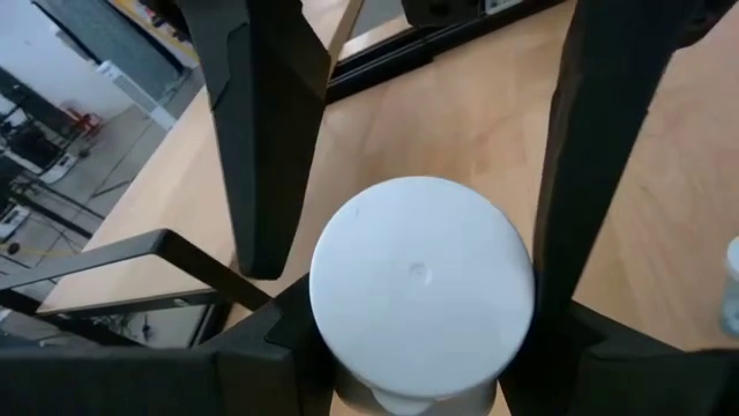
The estimated depth of the white cap near column 422, row 275 from the camera is 6.2cm.
